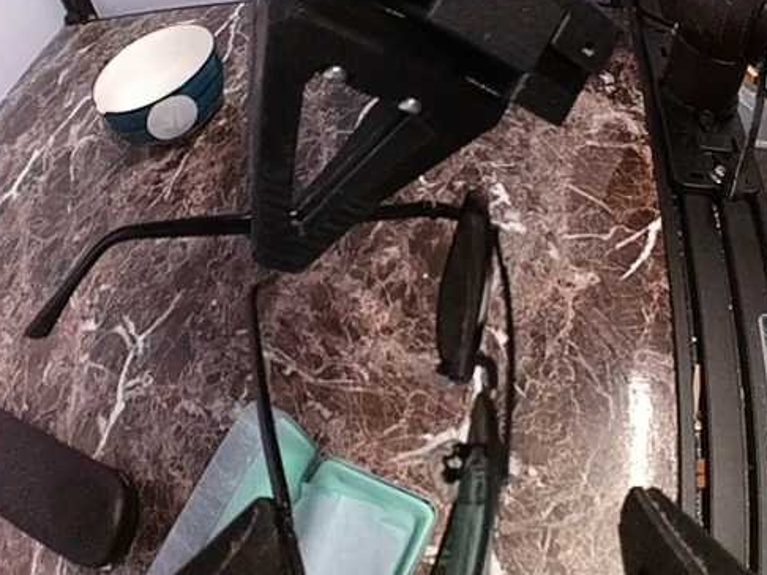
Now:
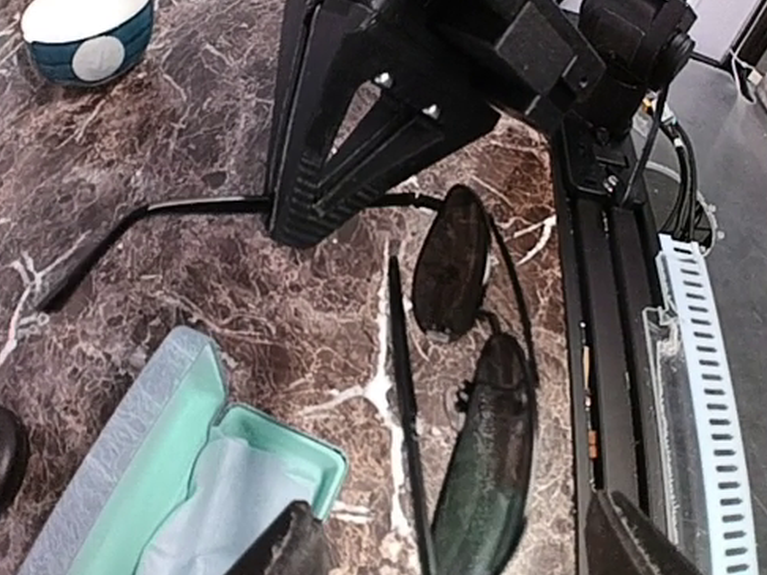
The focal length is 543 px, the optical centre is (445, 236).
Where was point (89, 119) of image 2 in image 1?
[175, 175]
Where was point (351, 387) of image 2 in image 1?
[445, 431]
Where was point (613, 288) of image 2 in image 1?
[725, 295]
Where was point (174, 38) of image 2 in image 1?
[250, 78]
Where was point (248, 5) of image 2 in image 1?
hidden
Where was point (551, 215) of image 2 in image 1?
[656, 218]
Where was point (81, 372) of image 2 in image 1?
[184, 429]
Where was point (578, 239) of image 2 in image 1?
[687, 242]
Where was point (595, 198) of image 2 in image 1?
[703, 192]
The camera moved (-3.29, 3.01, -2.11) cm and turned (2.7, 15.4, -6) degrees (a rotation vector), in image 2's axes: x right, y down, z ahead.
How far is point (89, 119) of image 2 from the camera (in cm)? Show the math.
In image 1: (175, 175)
Lens distortion: too large to triangulate
Depth ≈ 34.4 cm
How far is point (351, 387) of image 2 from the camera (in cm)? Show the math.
In image 1: (445, 431)
Lens distortion: too large to triangulate
Depth ≈ 27.8 cm
